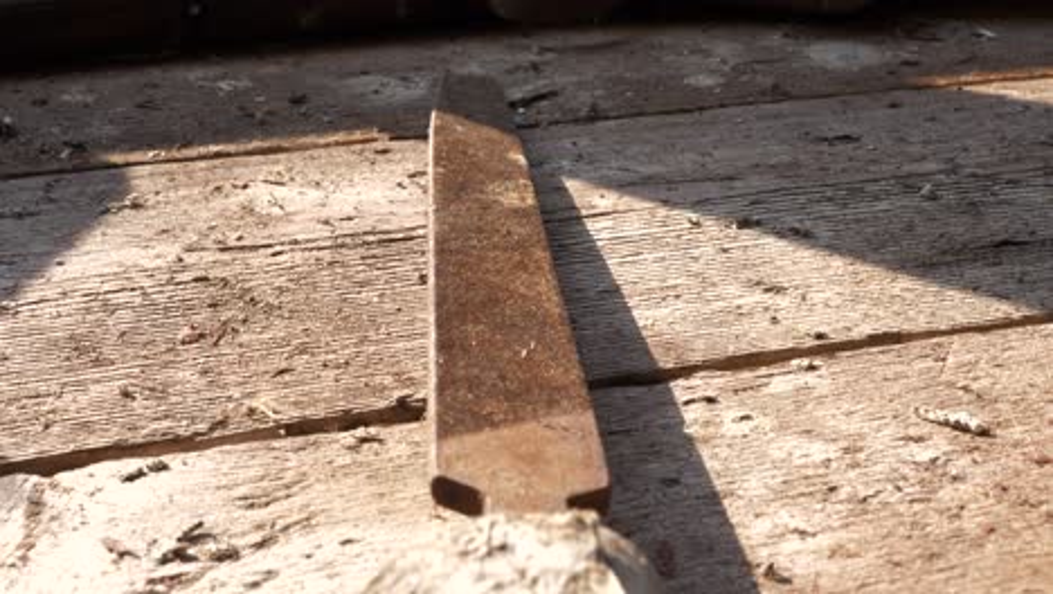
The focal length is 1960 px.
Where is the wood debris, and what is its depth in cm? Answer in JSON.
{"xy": [955, 421], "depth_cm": 42.2}
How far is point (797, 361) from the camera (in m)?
0.447
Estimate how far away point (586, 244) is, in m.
0.502
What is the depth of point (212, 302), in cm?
47.4
